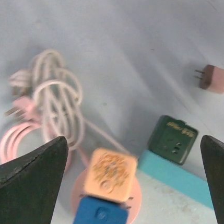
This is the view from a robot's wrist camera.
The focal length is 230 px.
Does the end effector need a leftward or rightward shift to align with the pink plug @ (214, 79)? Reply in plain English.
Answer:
Compared with the jaws, the pink plug @ (214, 79) is off to the right.
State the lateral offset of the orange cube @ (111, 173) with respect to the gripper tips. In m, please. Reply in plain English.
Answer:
To be in line with the orange cube @ (111, 173), the fingertips should slide 0.030 meters to the left.
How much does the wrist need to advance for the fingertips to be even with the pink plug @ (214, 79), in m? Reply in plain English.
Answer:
Only counting the approach direction, the pink plug @ (214, 79) is forward of the fingertip plane by 0.221 meters.
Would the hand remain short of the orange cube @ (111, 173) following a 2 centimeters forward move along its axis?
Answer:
yep
